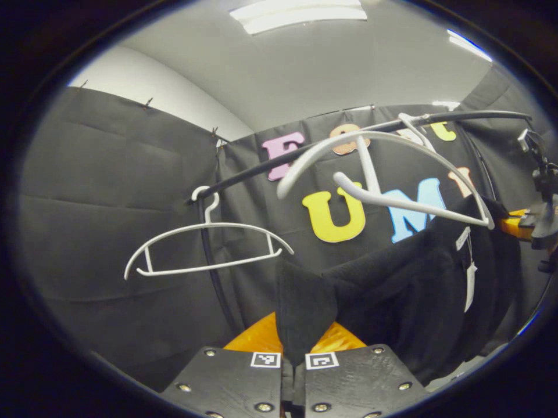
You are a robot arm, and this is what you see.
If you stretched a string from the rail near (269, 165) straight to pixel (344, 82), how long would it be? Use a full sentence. From the rail near (269, 165) to pixel (344, 82) it is 2389 millimetres.
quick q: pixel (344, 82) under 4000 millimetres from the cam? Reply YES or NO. YES
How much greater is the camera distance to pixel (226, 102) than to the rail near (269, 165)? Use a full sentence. The additional distance from the camera to pixel (226, 102), beyond the rail near (269, 165), is 1562 millimetres.
